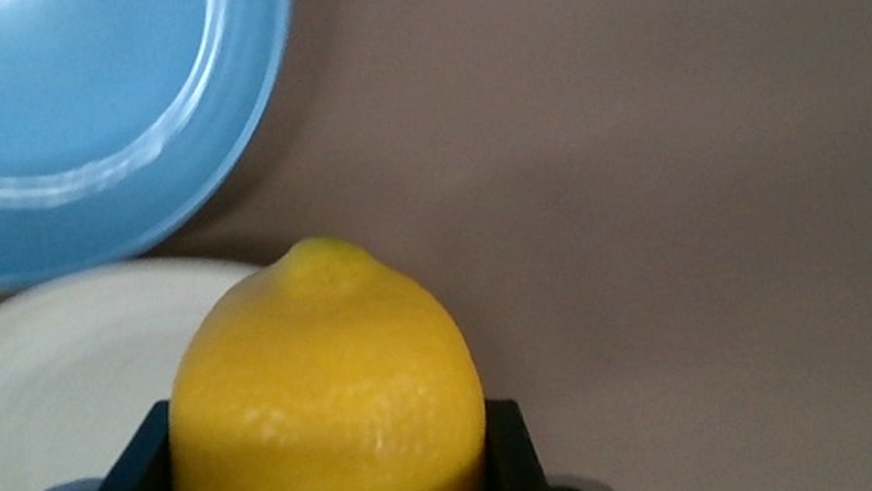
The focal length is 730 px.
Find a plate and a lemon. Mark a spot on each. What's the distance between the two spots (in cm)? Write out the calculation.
Plate: pixel (33, 397), depth ≈ 25.7 cm
Lemon: pixel (327, 405), depth ≈ 12.4 cm
Gap in the image plane ≈ 12.2 cm
Depth gap = 25.7 - 12.4 = 13.3 cm
Total distance = √(gap in the image plane² + depth gap²) = √(12.2² + 13.3²) = 18.0 cm
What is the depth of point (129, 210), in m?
0.236
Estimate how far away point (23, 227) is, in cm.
23.9
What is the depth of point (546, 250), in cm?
26.0
